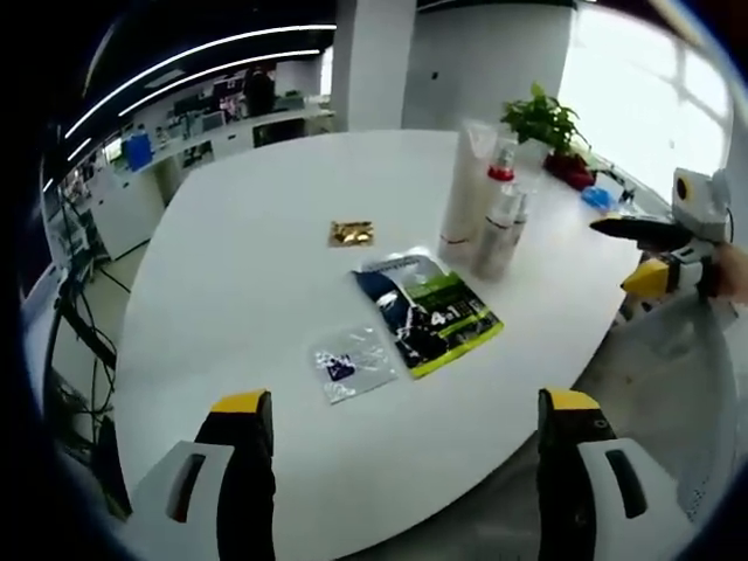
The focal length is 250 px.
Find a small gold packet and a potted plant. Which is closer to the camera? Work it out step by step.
Small gold packet: pixel (346, 234), depth ≈ 35.3 cm
Potted plant: pixel (541, 123), depth ≈ 66.8 cm
Comparison: 35.3 < 66.8
Answer: small gold packet
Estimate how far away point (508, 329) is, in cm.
25.4
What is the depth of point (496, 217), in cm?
24.9
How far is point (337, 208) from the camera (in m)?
0.408
